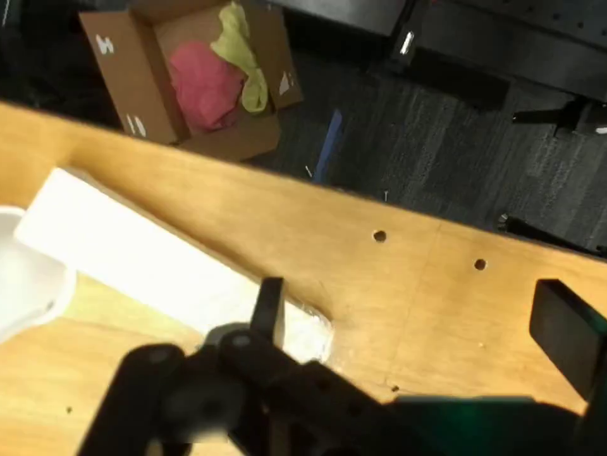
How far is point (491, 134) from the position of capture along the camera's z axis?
1353mm

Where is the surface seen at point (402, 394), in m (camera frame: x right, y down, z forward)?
(0.080, 0.133, 0.369)

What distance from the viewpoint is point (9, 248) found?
1.010ft

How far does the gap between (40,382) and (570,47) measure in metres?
0.57

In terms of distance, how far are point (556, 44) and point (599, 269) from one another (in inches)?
9.53

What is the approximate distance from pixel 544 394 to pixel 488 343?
0.228 ft

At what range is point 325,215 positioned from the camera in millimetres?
343

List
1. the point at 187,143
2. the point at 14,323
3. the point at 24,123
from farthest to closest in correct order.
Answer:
1. the point at 187,143
2. the point at 24,123
3. the point at 14,323

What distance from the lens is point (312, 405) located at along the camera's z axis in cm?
8.5

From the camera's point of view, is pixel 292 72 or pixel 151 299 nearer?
pixel 151 299

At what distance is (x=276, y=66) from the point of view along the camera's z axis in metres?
1.12

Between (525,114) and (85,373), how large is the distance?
24.64 inches

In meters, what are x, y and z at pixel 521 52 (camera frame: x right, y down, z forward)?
(0.219, -0.176, 0.459)

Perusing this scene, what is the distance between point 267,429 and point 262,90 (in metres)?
1.18

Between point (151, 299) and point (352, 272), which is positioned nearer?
point (151, 299)

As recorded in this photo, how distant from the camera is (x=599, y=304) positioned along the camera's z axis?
35.6 centimetres

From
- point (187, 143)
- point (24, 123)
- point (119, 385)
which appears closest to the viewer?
point (119, 385)

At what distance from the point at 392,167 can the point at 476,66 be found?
903 mm

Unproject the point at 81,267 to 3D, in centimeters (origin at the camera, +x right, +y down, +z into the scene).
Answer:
(-14.8, 2.6, 31.6)

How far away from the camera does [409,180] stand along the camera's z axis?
138.7 cm

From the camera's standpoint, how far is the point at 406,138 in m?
1.36

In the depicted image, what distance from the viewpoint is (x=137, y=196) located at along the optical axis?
0.34 meters

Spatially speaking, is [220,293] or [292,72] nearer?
[220,293]
